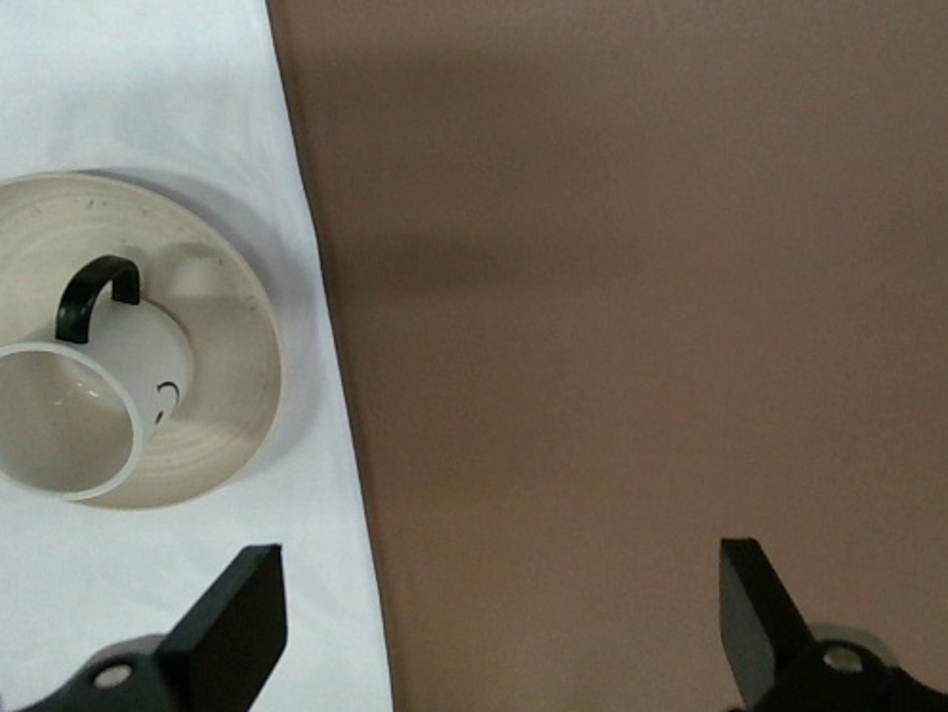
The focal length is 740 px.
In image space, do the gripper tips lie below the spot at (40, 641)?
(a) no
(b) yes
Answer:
a
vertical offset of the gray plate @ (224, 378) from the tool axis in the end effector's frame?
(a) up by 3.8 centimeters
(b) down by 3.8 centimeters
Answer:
b
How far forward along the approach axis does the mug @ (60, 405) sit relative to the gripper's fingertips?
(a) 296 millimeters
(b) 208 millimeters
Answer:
a
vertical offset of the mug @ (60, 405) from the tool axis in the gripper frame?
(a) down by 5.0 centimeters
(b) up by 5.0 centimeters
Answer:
a
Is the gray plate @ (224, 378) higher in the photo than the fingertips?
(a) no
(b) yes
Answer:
b
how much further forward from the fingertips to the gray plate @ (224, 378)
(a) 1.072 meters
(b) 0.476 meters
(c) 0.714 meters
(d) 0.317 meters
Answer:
d
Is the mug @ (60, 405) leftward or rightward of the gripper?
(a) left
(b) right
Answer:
a
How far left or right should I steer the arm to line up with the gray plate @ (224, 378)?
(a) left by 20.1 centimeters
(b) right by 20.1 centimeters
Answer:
a
